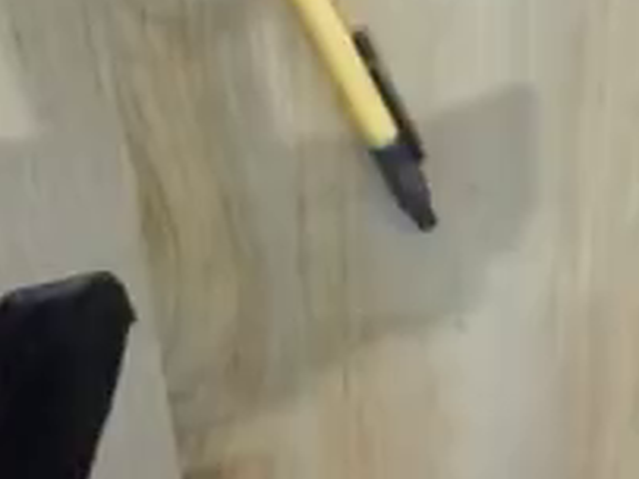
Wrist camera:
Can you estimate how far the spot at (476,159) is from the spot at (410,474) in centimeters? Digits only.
11.3
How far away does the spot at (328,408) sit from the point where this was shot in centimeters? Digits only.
37.1
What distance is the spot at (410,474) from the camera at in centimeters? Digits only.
39.1
